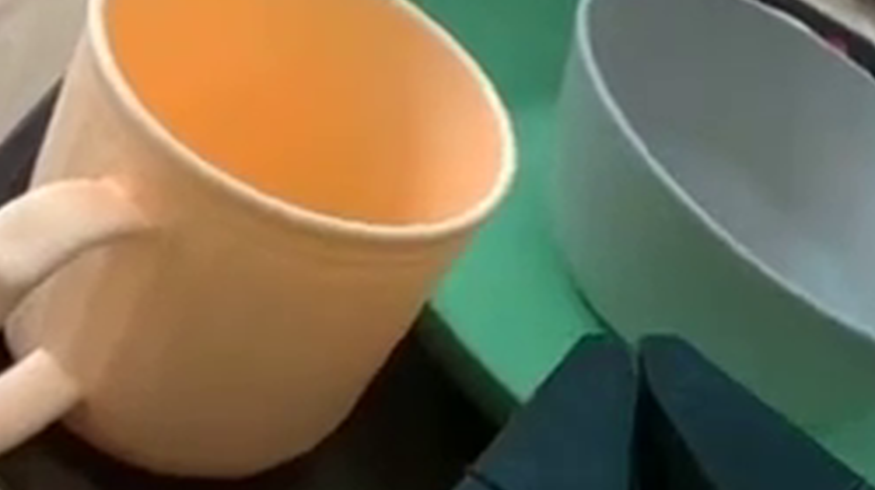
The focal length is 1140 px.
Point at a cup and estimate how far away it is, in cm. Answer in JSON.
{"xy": [274, 159], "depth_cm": 28.2}
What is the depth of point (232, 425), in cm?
23.6
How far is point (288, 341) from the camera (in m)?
0.222
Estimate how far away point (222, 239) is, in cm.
20.0
